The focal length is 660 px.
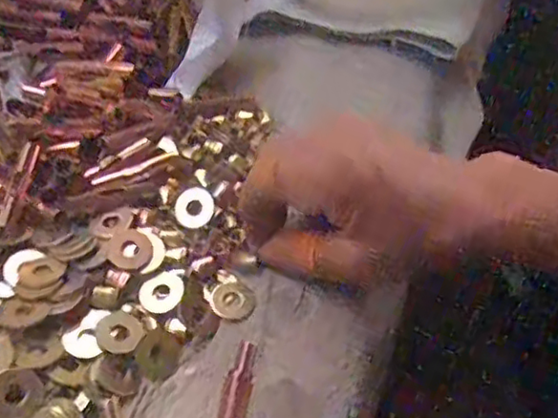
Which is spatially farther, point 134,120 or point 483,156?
point 483,156

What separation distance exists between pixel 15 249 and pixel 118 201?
53 millimetres

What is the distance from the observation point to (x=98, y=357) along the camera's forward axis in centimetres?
28.1

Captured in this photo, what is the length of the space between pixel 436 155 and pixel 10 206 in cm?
27.3

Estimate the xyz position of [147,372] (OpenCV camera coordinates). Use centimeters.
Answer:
(-5.8, 7.2, 28.7)

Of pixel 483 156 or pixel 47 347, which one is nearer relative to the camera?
pixel 47 347

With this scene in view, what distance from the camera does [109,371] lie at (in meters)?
0.281

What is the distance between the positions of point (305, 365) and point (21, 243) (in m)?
0.145

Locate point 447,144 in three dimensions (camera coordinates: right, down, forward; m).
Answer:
(0.112, -0.043, 0.438)

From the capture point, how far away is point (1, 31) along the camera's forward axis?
1.261 feet

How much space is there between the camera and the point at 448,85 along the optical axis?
408mm

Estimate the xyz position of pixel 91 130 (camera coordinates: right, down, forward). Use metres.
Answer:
(-0.099, -0.042, 0.346)

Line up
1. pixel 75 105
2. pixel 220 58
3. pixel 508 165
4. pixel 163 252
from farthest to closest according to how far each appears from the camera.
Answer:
pixel 508 165 → pixel 220 58 → pixel 75 105 → pixel 163 252

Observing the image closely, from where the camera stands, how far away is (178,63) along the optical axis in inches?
15.10

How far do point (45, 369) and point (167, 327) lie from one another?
2.16 inches

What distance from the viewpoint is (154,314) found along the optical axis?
300mm

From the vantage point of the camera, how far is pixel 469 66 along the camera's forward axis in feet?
1.286

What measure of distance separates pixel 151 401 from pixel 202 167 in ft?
0.421

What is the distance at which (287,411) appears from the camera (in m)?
0.277

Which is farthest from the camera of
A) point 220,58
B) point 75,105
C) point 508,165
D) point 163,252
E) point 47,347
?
point 508,165

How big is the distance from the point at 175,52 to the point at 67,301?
0.545 ft

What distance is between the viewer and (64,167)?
12.92 inches

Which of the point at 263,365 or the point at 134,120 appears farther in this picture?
the point at 134,120
